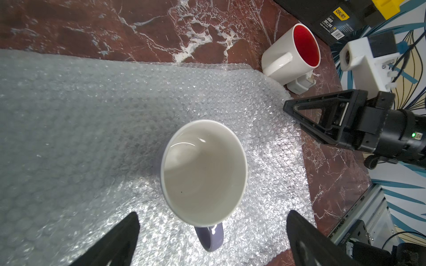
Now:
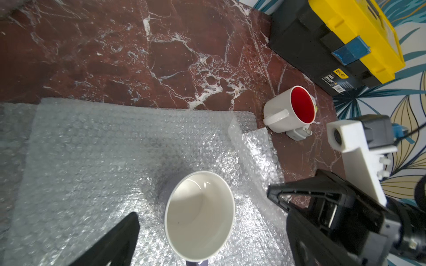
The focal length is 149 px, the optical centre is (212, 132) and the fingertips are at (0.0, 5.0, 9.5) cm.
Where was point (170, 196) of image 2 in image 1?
[163, 160]
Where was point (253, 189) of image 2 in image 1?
[264, 144]
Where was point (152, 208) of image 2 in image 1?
[147, 180]
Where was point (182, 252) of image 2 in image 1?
[192, 218]
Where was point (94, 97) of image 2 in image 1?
[45, 50]
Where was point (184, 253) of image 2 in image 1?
[194, 220]
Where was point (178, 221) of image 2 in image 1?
[180, 191]
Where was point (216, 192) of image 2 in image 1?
[218, 143]
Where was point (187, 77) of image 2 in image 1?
[168, 24]
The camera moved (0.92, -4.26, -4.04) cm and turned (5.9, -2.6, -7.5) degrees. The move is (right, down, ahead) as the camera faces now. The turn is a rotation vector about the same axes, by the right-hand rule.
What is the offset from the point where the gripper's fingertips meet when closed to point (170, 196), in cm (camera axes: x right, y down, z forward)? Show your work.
Match in image 1: (163, 160)
Lens distortion: small, but non-square pixels can throw off triangulation
Depth ~ 15.8 cm
Right of the camera ~ -4.4 cm
Down from the camera ~ 6.4 cm
Offset = (right, down, depth) - fingertips = (-4.4, 6.4, 15.8) - (0.0, 5.0, 9.5) = (-4.4, 1.4, 6.3) cm
Between the fingers? no
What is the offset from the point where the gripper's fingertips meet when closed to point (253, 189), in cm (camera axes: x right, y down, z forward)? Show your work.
Match in image 1: (264, 144)
Lens distortion: small, but non-square pixels can throw off triangulation
Depth ~ 31.2 cm
Right of the camera ~ 8.6 cm
Down from the camera ~ 11.3 cm
Offset = (right, down, depth) - fingertips = (8.6, 11.3, 31.2) - (0.0, 5.0, 9.5) = (8.6, 6.3, 21.7) cm
Between the fingers? no
